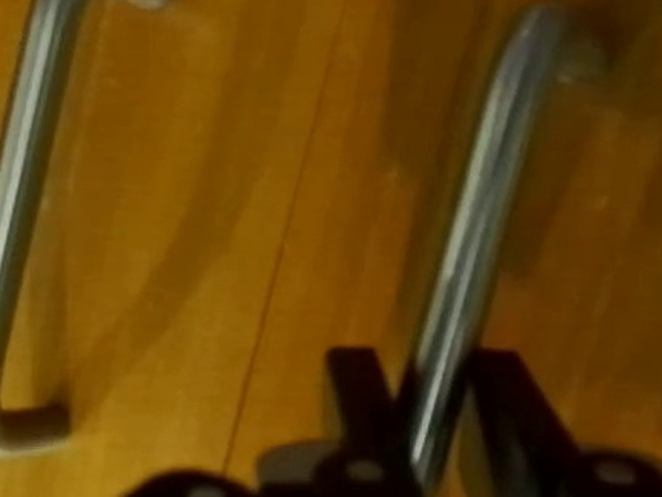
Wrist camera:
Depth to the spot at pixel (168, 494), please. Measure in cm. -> 11.8 cm
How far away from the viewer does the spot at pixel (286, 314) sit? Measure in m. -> 0.212 m
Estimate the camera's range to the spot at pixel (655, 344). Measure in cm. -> 18.5 cm
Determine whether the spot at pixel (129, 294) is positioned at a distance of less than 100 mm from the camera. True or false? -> false
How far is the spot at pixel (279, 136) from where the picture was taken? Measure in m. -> 0.216 m
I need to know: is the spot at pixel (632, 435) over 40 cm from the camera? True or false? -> false
